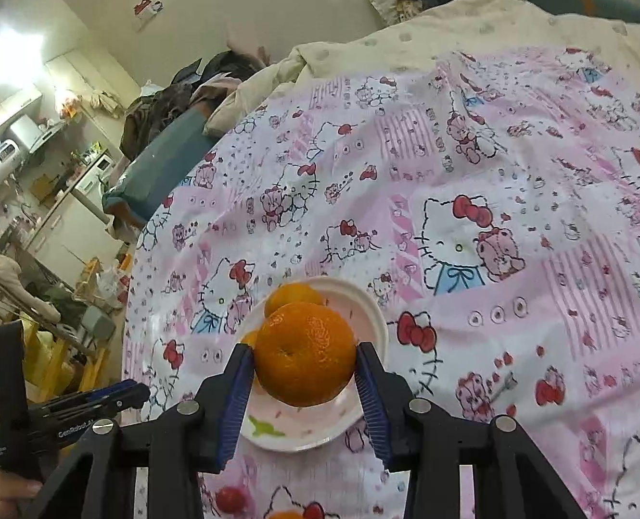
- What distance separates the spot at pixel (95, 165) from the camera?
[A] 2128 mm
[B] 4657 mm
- A
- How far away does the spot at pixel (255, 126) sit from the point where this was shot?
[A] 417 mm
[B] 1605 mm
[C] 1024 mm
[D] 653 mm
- D
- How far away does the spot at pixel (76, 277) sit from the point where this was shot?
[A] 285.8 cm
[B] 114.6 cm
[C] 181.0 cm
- C
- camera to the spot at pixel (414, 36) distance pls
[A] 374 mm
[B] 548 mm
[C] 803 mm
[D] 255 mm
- C
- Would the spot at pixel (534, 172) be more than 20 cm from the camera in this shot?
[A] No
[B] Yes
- B
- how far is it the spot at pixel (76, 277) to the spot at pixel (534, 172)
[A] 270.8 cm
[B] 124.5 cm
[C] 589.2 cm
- A
